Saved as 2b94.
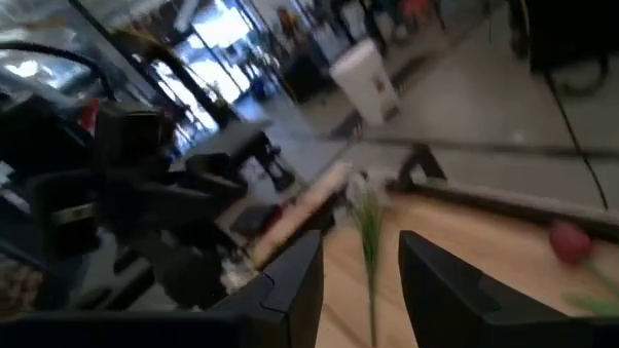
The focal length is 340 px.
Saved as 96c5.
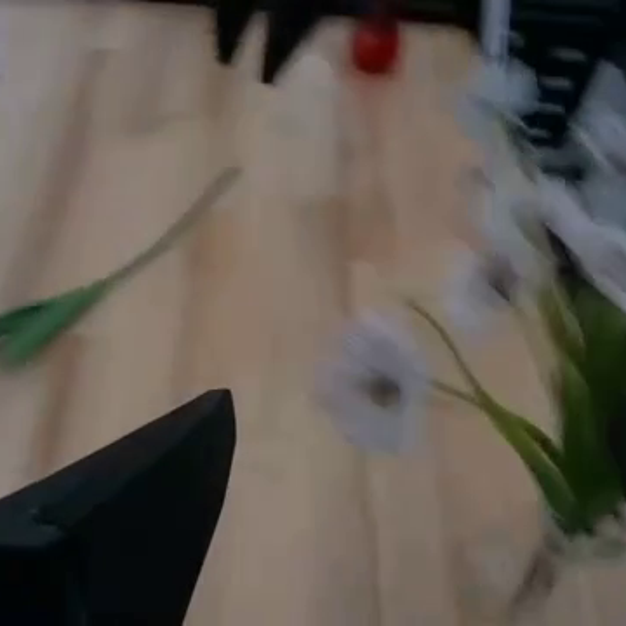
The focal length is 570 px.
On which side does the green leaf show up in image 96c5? left
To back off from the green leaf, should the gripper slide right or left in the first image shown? left
